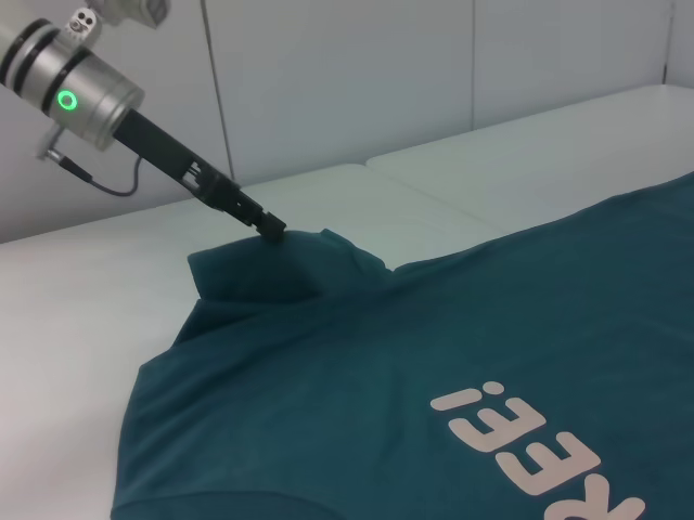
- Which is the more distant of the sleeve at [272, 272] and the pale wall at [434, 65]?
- The pale wall.
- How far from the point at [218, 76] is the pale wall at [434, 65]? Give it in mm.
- Approx. 323 mm.
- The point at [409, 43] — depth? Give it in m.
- Approx. 0.931 m.
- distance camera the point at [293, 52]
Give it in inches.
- Approx. 33.7 in.
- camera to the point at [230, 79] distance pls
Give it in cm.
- Approx. 83.3 cm.
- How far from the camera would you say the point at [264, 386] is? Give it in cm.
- Approx. 46.8 cm.
